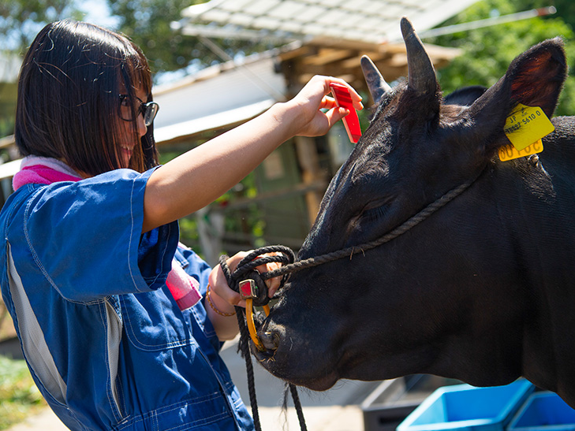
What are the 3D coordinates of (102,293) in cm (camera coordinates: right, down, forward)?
(-44, 19, 131)

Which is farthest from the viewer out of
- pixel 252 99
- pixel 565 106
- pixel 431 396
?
pixel 565 106

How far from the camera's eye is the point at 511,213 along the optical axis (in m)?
1.56

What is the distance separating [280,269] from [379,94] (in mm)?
815

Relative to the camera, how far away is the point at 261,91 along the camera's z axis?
7350mm

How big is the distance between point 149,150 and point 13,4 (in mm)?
18068

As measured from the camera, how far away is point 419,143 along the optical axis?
157 cm

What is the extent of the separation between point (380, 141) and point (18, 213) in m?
1.01

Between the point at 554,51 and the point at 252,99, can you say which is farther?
the point at 252,99

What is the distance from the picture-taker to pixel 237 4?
6.20 m

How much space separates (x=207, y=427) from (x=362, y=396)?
4.06 meters

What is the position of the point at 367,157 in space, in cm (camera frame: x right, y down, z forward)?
(23, -17, 159)

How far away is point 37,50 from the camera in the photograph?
5.30ft

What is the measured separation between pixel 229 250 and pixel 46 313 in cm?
840

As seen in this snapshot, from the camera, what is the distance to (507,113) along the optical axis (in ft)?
4.93

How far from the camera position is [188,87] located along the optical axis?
8220 millimetres

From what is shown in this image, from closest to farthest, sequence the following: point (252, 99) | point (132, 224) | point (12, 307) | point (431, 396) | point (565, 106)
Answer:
point (132, 224)
point (12, 307)
point (431, 396)
point (252, 99)
point (565, 106)

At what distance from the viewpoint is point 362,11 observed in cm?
727

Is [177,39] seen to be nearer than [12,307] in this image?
No

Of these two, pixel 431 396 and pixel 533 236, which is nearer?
pixel 533 236

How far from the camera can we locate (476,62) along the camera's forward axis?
15054 millimetres

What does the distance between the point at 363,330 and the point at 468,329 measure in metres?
0.32

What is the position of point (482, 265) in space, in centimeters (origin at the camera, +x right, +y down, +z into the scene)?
(55, 14, 155)
